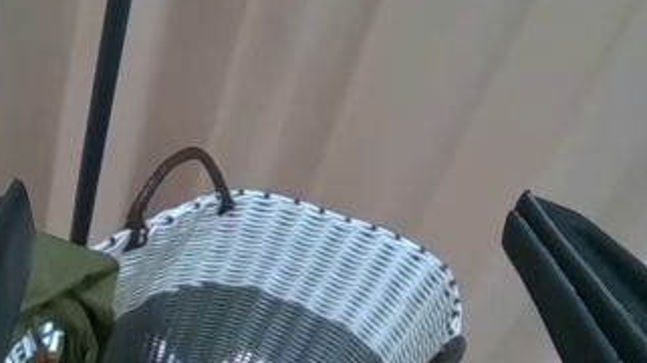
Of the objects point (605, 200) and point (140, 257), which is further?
point (605, 200)

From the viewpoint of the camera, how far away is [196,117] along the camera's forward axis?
84.8cm

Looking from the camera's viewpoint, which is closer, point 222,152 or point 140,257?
point 140,257

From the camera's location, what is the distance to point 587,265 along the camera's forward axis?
0.494 ft

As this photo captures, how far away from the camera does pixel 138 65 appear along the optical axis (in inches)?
31.59

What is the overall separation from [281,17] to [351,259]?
302 millimetres

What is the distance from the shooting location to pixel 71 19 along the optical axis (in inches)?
29.86

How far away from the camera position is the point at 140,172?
88.6 cm

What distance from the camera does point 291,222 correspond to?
0.804m

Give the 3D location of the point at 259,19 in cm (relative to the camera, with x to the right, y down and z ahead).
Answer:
(-7.9, -19.0, 78.9)

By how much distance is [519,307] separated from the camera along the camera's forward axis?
3.585 ft

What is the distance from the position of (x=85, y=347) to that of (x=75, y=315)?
38 millimetres

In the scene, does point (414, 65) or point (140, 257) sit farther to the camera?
point (414, 65)

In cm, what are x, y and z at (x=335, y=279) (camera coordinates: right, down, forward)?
(1.3, 12.3, 82.3)

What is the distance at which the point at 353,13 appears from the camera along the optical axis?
0.804m

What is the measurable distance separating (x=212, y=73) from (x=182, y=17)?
78 mm

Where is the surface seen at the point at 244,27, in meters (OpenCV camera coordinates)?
(-0.096, -0.182, 0.790)

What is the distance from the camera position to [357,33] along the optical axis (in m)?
0.819

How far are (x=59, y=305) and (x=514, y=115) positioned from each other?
65.4cm

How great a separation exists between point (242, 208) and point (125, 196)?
0.759 feet

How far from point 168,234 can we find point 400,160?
1.246ft
